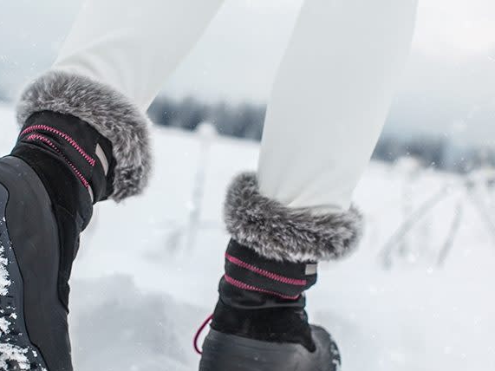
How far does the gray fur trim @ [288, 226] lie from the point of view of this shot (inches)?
38.7

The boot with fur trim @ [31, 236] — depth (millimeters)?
889

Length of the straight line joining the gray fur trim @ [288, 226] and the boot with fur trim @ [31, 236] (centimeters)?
26.9

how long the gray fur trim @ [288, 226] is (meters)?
0.143

